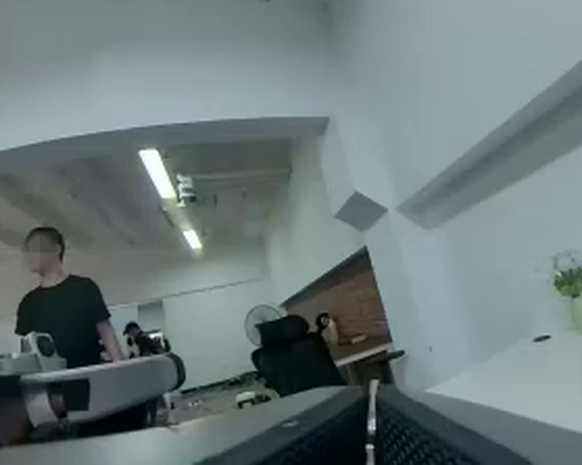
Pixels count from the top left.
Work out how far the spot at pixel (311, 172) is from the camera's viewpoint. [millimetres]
3238 mm from the camera.
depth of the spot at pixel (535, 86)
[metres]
0.672 m from the camera.
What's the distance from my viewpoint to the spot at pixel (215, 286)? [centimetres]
Roughly 598.5 cm.
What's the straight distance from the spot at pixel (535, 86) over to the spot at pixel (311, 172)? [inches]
Just about 103.0 in.
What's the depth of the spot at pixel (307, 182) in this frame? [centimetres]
Maybe 343.6 cm.
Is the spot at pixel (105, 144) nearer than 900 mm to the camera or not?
No.
